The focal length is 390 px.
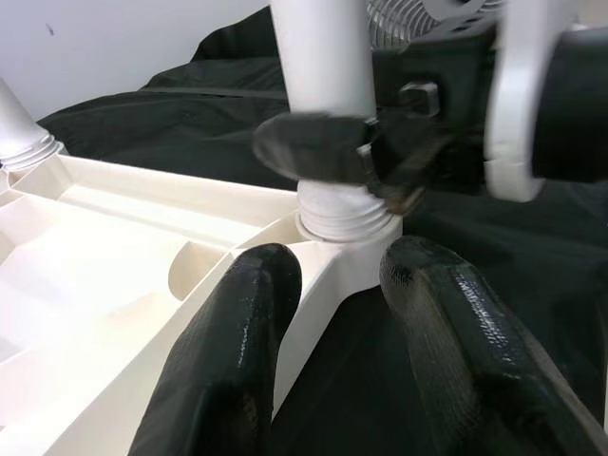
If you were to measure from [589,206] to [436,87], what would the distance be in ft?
0.627

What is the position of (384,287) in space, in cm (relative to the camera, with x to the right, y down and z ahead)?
(2.0, 1.6, 10.2)

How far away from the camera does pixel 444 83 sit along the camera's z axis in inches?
4.83

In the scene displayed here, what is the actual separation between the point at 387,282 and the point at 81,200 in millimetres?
314

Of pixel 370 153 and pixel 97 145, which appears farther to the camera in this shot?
pixel 97 145

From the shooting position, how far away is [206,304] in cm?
7.0

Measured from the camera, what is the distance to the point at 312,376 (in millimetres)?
192

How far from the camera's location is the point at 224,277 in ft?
0.253

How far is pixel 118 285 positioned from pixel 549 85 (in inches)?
8.97

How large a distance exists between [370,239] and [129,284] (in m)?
0.140

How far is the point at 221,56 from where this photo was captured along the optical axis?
674 mm

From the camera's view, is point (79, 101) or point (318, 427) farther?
point (79, 101)

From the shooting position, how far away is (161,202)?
0.285m

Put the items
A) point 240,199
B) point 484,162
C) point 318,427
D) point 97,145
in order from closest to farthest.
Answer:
point 484,162
point 318,427
point 240,199
point 97,145

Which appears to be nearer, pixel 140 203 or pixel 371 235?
pixel 371 235

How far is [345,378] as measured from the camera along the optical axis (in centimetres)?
18.8

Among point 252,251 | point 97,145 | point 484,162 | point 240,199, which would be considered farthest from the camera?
point 97,145

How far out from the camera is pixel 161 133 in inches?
17.67

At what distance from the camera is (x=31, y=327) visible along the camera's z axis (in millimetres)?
225

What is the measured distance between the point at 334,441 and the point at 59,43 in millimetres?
611

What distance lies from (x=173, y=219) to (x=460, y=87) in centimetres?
20.9

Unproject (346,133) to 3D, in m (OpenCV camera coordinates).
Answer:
(0.014, -0.032, 0.135)

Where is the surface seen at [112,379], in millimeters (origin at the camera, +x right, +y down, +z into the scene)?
(-70, 55, 140)
